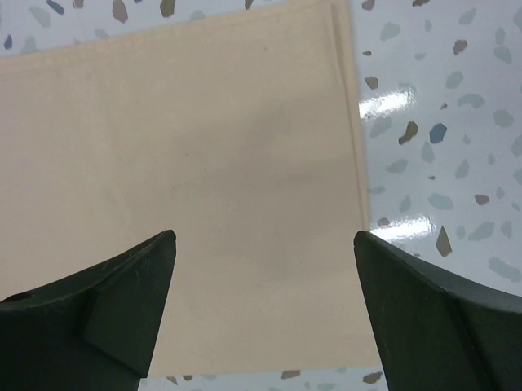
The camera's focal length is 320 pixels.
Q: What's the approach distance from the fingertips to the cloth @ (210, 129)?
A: Roughly 130 millimetres.
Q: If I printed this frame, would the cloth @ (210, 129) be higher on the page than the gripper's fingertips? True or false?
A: True.
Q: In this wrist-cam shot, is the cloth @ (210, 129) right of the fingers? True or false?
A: False.
